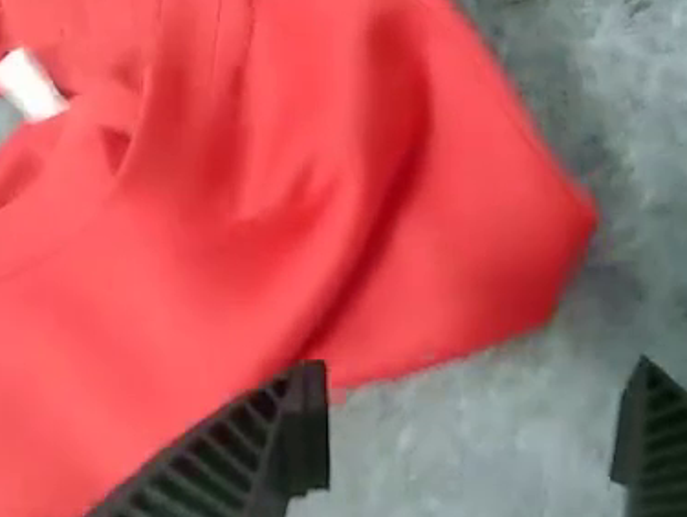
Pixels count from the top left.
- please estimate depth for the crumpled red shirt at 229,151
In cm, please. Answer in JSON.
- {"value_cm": 17.0}
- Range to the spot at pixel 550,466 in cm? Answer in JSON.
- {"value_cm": 17.7}
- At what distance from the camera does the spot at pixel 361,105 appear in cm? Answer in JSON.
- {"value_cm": 15.8}
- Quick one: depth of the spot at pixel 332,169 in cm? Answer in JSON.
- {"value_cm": 16.0}
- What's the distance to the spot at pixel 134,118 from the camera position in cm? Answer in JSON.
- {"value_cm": 18.0}
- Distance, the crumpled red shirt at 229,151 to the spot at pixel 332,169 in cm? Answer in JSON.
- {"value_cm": 2.4}
